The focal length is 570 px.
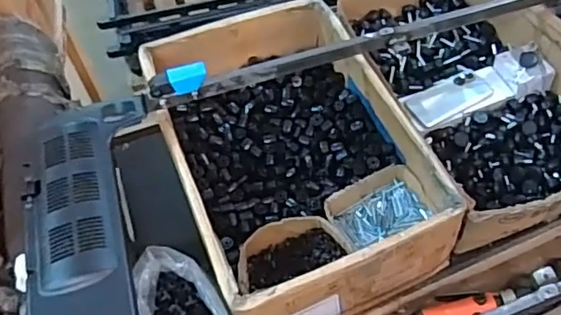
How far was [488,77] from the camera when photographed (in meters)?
1.045

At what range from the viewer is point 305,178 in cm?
99.0

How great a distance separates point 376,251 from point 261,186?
278 millimetres

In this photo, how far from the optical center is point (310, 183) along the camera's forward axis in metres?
0.980

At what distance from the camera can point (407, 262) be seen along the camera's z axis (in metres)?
0.816

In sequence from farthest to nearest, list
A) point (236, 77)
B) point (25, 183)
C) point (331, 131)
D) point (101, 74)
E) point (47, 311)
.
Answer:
1. point (101, 74)
2. point (331, 131)
3. point (236, 77)
4. point (25, 183)
5. point (47, 311)

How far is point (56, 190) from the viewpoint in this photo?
784mm

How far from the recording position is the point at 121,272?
0.714m

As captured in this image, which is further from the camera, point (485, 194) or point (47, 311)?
point (485, 194)

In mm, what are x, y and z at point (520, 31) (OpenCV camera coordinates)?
(469, -248, 1049)

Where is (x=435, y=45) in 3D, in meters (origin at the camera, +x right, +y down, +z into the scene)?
(0.323, -0.234, 1.143)

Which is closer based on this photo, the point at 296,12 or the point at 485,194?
the point at 485,194

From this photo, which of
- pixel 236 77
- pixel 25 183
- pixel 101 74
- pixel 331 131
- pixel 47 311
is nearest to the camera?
pixel 47 311

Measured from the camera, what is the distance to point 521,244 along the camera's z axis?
933mm

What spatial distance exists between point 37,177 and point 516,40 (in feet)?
2.840

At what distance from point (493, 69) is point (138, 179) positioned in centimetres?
70.7

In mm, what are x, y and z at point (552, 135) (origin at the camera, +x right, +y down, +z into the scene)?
(496, -38, 982)

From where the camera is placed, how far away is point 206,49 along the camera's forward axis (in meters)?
1.043

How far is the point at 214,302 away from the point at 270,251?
18.2cm

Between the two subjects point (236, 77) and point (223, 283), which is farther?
point (236, 77)

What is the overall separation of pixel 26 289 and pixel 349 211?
1.536 ft

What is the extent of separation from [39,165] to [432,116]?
2.072ft

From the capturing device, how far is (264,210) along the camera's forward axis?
0.963 metres
